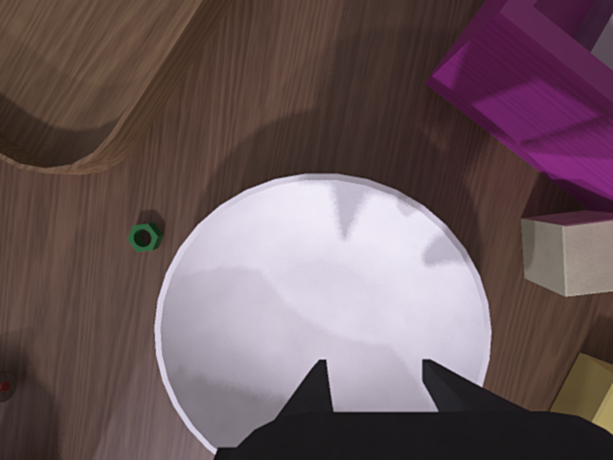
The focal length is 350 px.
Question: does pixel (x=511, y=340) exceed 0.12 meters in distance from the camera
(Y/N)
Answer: Y.

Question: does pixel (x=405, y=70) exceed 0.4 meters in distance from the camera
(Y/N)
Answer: N.

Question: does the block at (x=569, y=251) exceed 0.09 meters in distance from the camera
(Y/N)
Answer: Y.

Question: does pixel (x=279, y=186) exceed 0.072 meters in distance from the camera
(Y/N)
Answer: Y.

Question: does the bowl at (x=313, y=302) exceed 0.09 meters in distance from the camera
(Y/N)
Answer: Y.

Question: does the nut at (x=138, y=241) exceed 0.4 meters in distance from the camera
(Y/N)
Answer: N.

